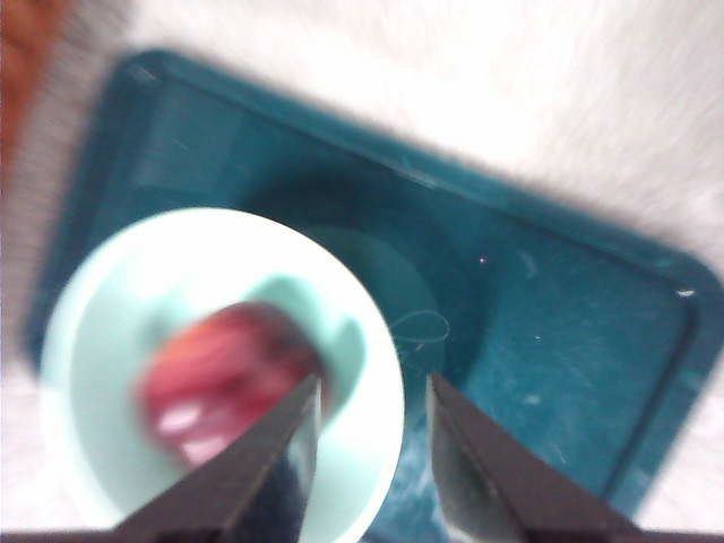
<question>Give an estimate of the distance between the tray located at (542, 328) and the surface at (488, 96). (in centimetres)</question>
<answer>Best guess: 8.9 cm.</answer>
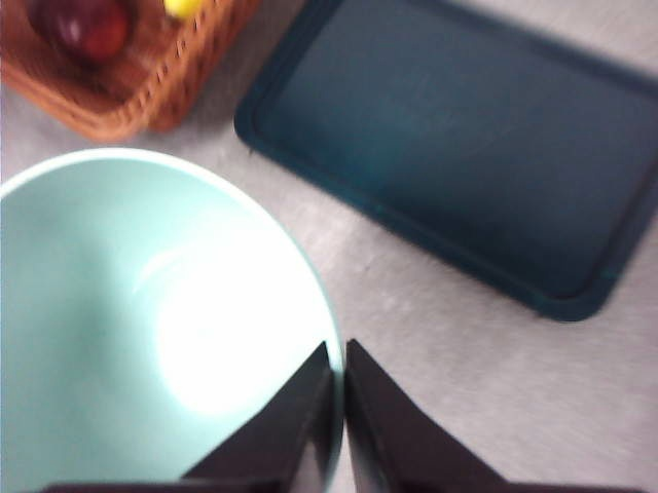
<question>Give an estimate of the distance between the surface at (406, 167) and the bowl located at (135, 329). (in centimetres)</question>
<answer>Best guess: 19.4 cm.</answer>
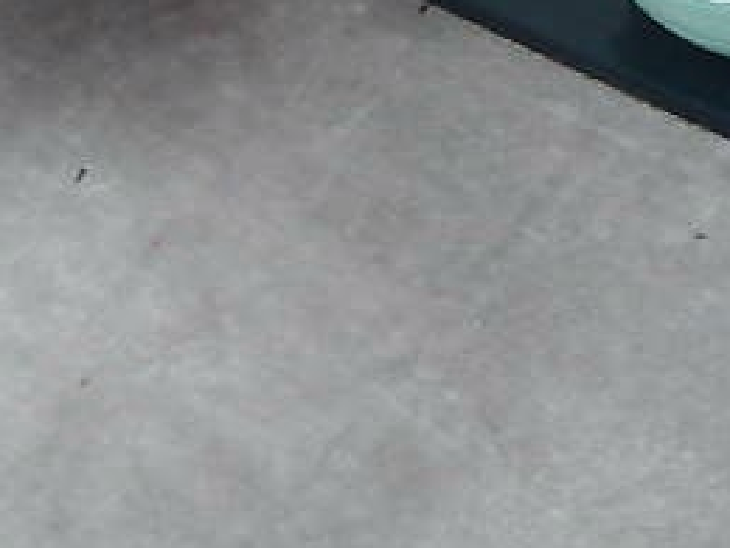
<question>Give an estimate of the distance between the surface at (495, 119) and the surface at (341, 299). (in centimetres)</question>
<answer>Best guess: 6.9 cm.</answer>
